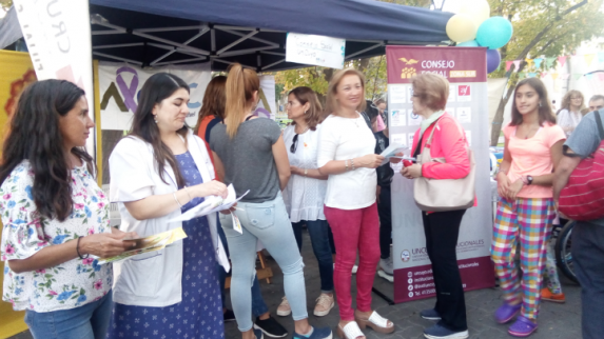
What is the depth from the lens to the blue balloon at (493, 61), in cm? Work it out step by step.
Edges: (489, 48), (490, 73)
Physical size across the view: about 23.4 cm
Size in pixels = sqrt((490 - 489)^2 + (73 - 48)^2) = 25 px
Focal length: about 420 px
Distance = focal length * physical size / size in pixels = 420 * 23.4 / 25 = 393.1 cm
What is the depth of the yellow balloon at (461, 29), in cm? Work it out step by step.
Edges: (445, 26), (477, 26)
Physical size across the view: about 27.4 cm
Size in pixels = 477 - 445 = 32 px
Distance = focal length * physical size / size in pixels = 420 * 27.4 / 32 = 359.6 cm
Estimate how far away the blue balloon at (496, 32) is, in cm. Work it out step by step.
Edges: (476, 32), (512, 32)
Physical size across the view: about 31.8 cm
Size in pixels = 512 - 476 = 36 px
Distance = focal length * physical size / size in pixels = 420 * 31.8 / 36 = 371.0 cm
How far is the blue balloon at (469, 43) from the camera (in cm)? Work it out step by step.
Edges: (455, 45), (479, 45)
Physical size across the view: about 20.4 cm
Size in pixels = 479 - 455 = 24 px
Distance = focal length * physical size / size in pixels = 420 * 20.4 / 24 = 357.0 cm
